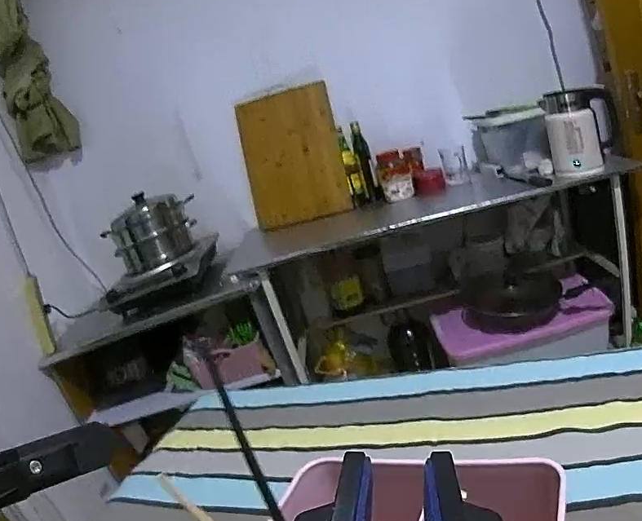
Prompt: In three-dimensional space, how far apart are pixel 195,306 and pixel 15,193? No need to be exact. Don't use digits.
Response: eighty centimetres

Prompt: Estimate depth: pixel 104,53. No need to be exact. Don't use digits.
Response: one hundred fifty-six centimetres

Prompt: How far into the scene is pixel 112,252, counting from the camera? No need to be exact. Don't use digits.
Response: one hundred seventy-three centimetres

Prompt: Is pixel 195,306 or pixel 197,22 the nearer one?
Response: pixel 195,306

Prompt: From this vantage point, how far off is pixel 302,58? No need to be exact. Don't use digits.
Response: one hundred fifty-eight centimetres

